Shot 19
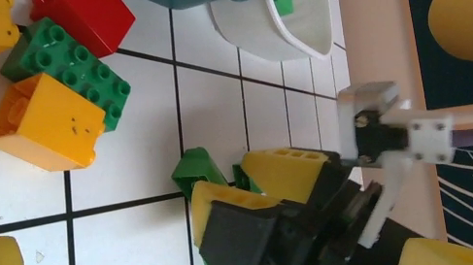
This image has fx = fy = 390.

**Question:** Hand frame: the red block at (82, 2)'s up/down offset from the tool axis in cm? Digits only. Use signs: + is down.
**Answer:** -4

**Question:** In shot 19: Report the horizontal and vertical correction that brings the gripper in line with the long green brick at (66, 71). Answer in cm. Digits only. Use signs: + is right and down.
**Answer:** [-7, -1]

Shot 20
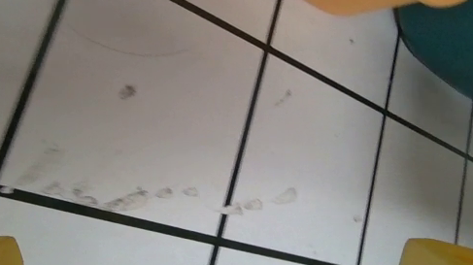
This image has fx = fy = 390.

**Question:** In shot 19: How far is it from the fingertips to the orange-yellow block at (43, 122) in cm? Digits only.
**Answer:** 11

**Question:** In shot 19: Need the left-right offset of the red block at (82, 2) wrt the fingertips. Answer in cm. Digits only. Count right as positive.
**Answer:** -6

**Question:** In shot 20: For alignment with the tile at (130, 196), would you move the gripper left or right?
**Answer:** left

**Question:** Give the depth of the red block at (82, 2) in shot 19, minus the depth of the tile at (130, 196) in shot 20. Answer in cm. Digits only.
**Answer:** 4

